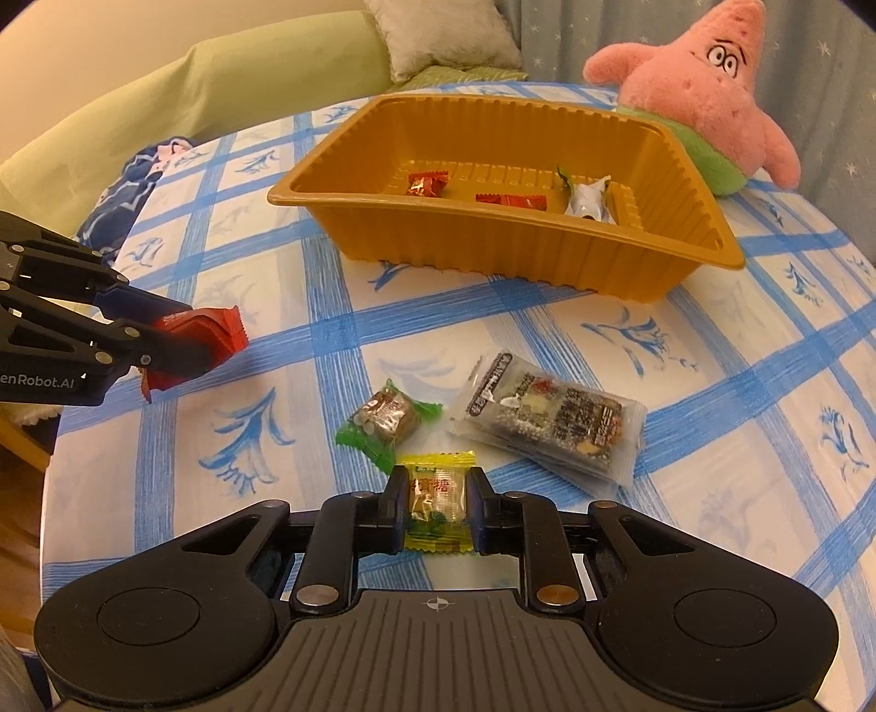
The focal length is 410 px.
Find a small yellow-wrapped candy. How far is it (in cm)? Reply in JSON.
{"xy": [436, 503], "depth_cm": 12.9}
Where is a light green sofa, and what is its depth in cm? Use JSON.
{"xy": [163, 93], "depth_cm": 83.1}
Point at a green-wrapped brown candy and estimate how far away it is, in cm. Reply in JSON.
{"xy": [387, 418], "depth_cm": 17.8}
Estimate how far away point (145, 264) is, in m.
0.29
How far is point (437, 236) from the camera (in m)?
0.22
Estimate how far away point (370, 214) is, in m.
0.21
